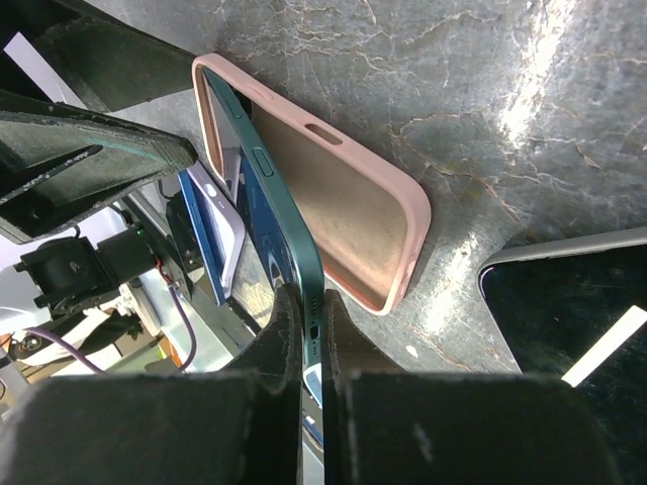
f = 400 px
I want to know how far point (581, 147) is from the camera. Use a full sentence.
The range from the camera to point (581, 147) is 9.7 centimeters.

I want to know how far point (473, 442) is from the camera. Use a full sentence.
The range from the camera to point (473, 442) is 3.1 centimeters.

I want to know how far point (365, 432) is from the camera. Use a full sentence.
The range from the camera to point (365, 432) is 3.3 centimeters.

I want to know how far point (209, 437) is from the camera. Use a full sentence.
The range from the camera to point (209, 437) is 3.1 centimeters.

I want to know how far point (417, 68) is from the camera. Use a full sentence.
The range from the camera to point (417, 68) is 12.1 centimeters.

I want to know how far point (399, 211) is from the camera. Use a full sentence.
The range from the camera to point (399, 211) is 14.2 centimeters.

